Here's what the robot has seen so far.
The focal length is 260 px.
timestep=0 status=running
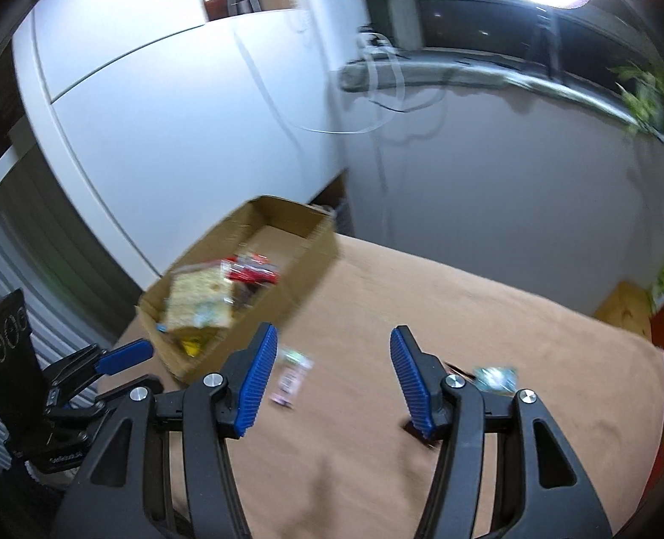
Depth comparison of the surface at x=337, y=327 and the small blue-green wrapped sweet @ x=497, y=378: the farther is the surface at x=337, y=327.
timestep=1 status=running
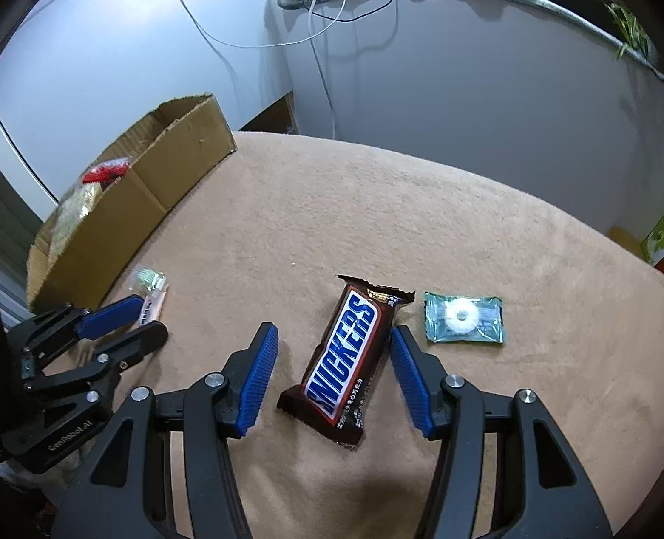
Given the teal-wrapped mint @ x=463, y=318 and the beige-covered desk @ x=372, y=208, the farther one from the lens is the beige-covered desk.
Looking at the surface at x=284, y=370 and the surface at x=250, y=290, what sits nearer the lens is the surface at x=284, y=370.
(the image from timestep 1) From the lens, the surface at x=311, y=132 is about 71.8 cm away.
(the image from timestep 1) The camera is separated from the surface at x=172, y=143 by 16.7 cm.
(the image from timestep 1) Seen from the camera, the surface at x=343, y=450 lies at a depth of 9.9 cm.
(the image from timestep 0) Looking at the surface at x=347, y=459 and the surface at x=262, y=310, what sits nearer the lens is the surface at x=347, y=459.
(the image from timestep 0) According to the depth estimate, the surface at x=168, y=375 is 27.5 cm from the camera.
